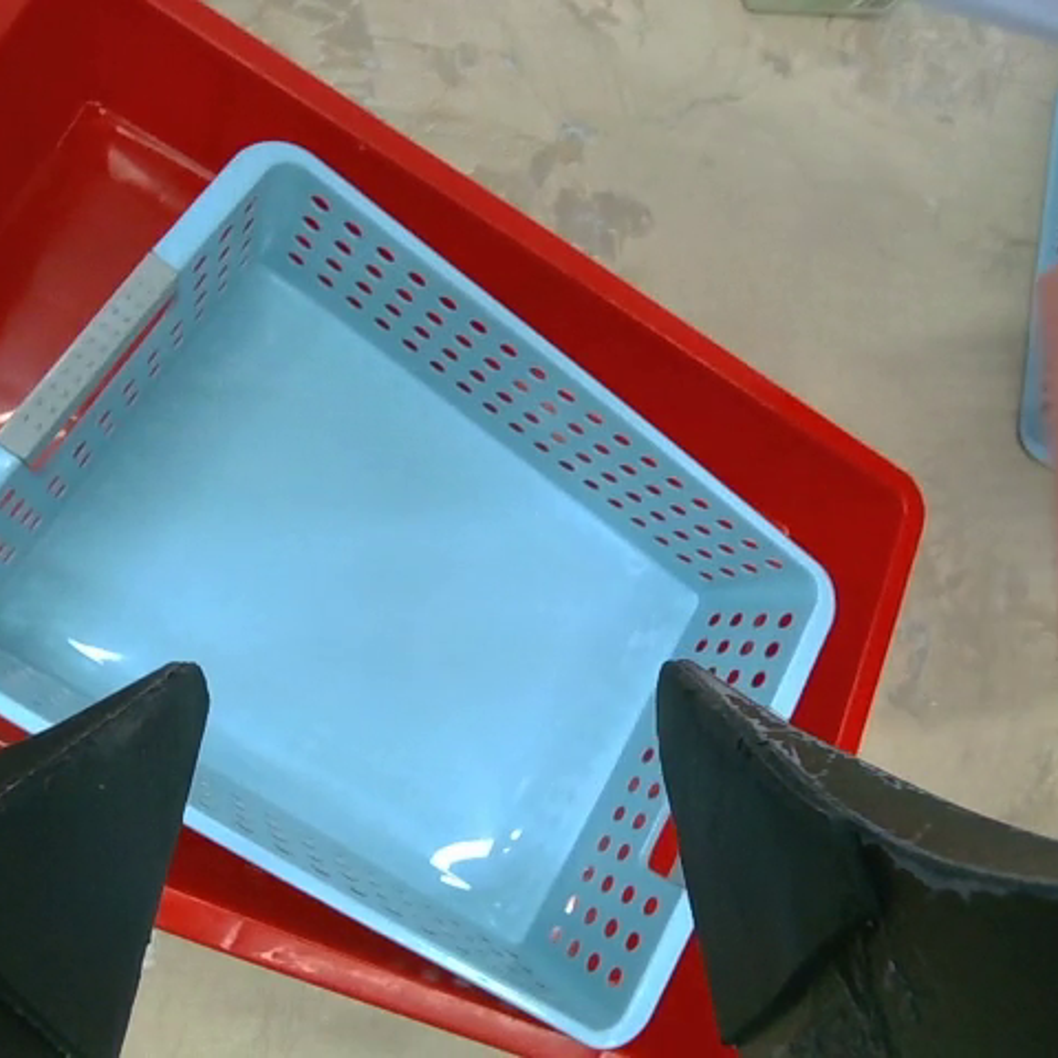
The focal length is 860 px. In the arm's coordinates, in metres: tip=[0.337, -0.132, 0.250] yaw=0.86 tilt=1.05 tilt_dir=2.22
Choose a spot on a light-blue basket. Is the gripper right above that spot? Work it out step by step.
Light-blue basket: at (378, 574)
Where the gripper would land: (266, 688)
Offset right in the picture ≈ 0.048 m
Offset up in the picture ≈ 0.050 m
Picture right, in the arm's axes = (cos(yaw), sin(yaw)) = (cos(0.86), sin(0.86)) = (0.652, 0.758)
Picture up, in the arm's axes = (-sin(yaw), cos(yaw)) = (-0.758, 0.652)
Move = offset right × picture right + offset up × picture up = 0.048 × (0.652, 0.758) + 0.050 × (-0.758, 0.652) = (-0.007, 0.069) m
New position = tip + move = (0.337, -0.132) + (-0.007, 0.069) = (0.330, -0.063) m
Length of the move = √((-0.007)² + 0.069²) = 0.069 m
Lined up (within 0.02 m)? 0.069 ≥ 0.02, so no
